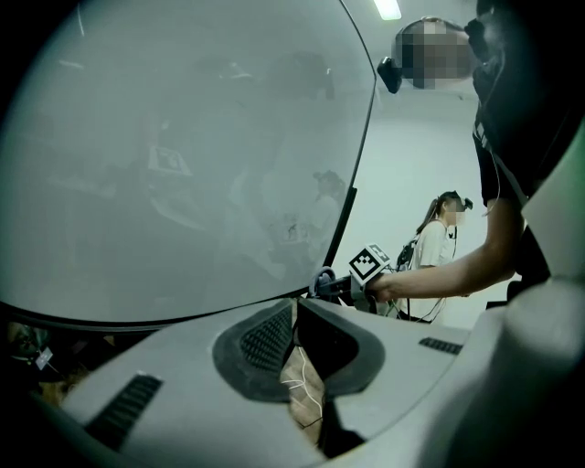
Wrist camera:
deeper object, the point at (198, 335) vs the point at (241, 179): The point at (241, 179)
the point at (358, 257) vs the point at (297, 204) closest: The point at (297, 204)
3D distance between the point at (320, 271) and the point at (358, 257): 13 cm
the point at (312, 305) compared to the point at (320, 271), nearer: The point at (312, 305)
